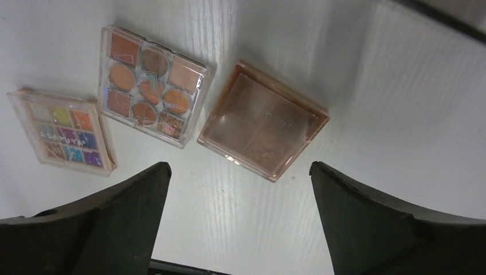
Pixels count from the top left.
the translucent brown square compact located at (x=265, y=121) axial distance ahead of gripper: 3.2 cm
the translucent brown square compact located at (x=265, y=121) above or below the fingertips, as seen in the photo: above
